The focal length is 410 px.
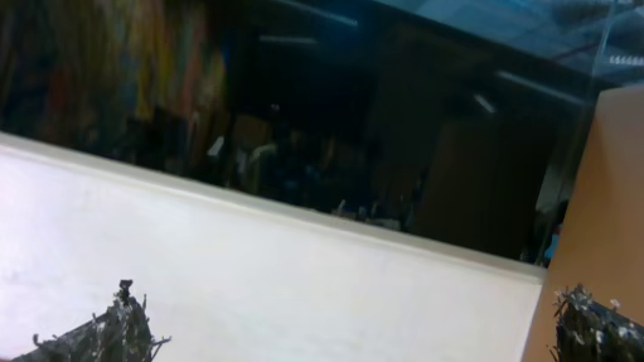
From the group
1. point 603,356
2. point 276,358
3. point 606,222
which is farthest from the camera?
point 276,358

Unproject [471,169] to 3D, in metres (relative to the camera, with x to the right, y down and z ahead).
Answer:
(0.301, -0.023, 0.803)

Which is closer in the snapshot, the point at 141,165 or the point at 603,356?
the point at 603,356

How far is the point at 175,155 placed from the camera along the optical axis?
0.794 meters

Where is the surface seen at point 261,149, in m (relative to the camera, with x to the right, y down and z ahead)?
(-0.115, -0.060, 0.799)

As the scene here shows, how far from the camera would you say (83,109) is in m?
0.783

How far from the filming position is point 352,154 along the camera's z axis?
801mm

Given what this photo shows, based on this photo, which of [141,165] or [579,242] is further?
[141,165]

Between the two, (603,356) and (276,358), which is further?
(276,358)

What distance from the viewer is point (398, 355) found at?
31.26 inches

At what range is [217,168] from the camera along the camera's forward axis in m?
0.797

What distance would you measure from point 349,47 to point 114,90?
0.450m

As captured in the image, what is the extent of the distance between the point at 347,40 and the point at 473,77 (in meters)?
0.260

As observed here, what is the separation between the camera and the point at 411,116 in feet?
2.627

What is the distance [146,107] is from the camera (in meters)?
0.789

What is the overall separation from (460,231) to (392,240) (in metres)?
0.145

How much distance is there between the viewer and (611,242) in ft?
2.093

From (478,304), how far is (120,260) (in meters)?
0.681

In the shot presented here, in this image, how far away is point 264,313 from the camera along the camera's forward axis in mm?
769

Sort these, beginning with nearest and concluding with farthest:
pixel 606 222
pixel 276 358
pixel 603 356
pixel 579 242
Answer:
pixel 603 356 → pixel 606 222 → pixel 579 242 → pixel 276 358

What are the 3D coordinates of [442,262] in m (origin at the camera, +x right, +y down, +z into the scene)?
(0.237, 0.160, 0.784)

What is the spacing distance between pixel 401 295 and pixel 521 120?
42.5 centimetres

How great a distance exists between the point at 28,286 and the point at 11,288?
0.026 metres
